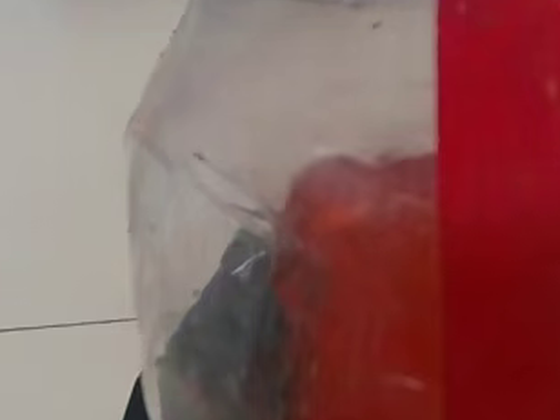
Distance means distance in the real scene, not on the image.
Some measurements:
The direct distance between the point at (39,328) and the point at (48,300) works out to 0.9cm.
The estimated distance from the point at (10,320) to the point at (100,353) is 3.1cm.
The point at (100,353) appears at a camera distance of 19.5cm.
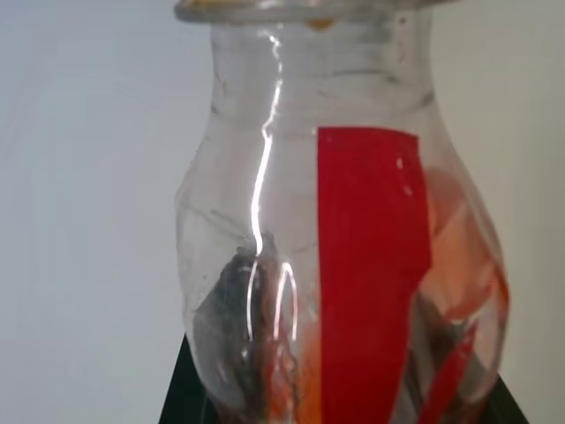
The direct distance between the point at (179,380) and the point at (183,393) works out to 0.3cm.
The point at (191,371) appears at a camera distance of 6.6cm.
